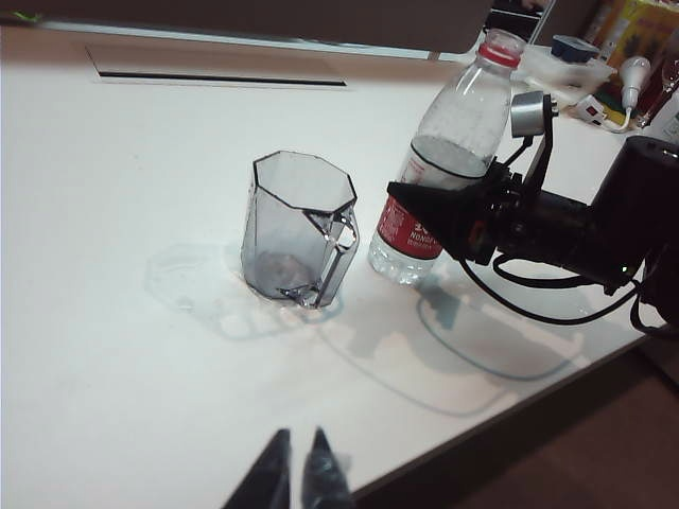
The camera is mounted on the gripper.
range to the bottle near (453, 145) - 370 mm
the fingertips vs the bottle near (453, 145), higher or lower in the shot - lower
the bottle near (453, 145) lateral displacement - right by 87 mm
